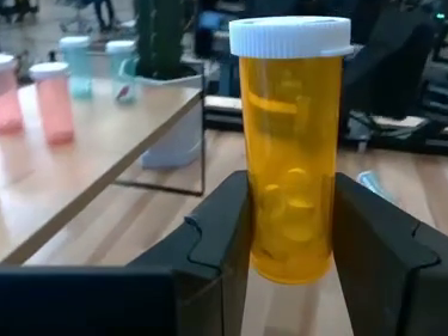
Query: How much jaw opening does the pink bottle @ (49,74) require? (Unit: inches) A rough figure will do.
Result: Probably around 1 in.
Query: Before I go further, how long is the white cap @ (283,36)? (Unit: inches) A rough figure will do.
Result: I'd put the white cap @ (283,36) at 1 in.
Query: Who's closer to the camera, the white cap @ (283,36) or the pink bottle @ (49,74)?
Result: The white cap is closest.
